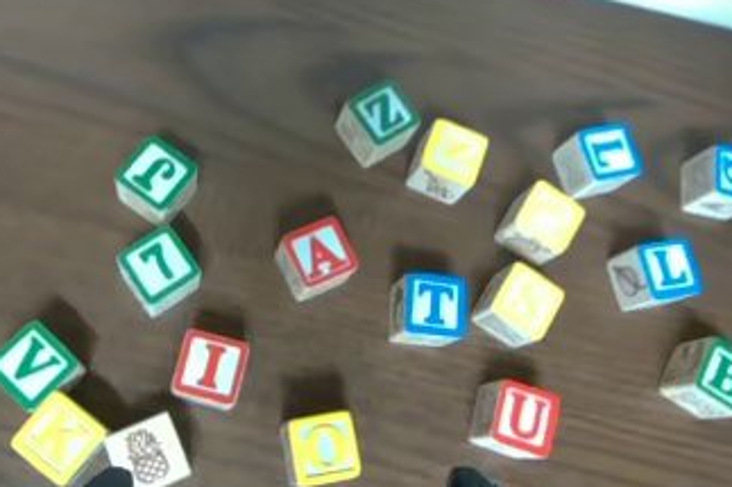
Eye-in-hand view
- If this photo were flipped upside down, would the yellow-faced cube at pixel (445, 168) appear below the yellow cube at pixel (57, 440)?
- yes
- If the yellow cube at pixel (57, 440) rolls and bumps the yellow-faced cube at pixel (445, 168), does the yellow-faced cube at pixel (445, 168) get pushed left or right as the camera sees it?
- right
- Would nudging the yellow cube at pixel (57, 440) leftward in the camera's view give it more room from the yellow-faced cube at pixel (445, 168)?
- yes
